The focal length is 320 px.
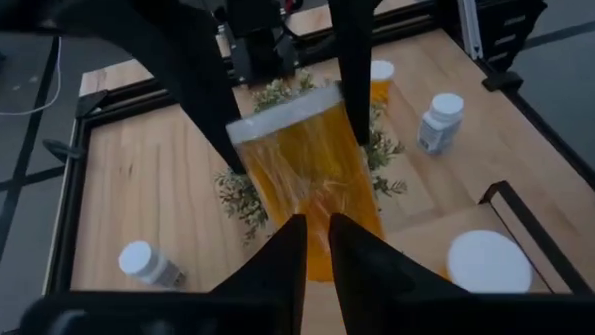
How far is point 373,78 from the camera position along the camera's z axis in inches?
20.23

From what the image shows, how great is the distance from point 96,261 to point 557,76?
2016 mm

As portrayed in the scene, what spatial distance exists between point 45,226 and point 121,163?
140.4 cm

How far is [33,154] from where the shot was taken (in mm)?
1871

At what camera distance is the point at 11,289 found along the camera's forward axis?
138.9 cm

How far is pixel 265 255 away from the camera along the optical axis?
0.240 ft

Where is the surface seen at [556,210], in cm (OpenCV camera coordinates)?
(34.4, 5.7, 42.7)

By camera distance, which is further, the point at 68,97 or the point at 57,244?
the point at 68,97

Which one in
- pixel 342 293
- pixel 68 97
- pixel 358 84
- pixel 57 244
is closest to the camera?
pixel 342 293

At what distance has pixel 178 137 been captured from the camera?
1.905 ft

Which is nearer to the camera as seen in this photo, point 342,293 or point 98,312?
point 98,312

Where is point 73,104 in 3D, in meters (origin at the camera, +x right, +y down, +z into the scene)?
(-1.468, -0.413, 2.098)

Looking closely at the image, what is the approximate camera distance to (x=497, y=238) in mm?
202

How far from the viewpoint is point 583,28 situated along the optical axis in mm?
1754

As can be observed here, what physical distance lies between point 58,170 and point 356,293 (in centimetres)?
216.0

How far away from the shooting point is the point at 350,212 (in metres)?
0.119

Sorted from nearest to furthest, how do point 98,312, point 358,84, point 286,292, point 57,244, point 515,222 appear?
point 98,312, point 286,292, point 358,84, point 515,222, point 57,244

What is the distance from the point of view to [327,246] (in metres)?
0.118

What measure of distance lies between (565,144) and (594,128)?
128.5cm

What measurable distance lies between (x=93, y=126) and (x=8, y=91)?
2388mm

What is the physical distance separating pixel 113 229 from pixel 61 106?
2115mm

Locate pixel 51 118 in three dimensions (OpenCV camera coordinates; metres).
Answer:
(-1.578, -0.314, 2.047)
